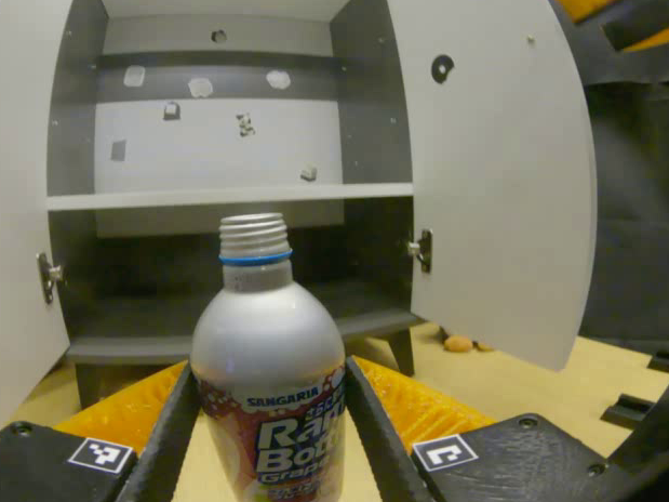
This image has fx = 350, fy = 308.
the pale wooden floor seen at [537, 378] to the spot at [520, 222] straight line	36.0 cm
sensor-to-pale wooden floor seen at [537, 378] distance	46.7 cm
farther of the spot at [256, 169] and the spot at [476, 115]	The spot at [256, 169]
the spot at [537, 289] distance to camera	28.4 cm
the spot at [269, 52] or the spot at [130, 401] nearer camera	The spot at [130, 401]
camera range to the spot at [520, 222]	29.7 cm
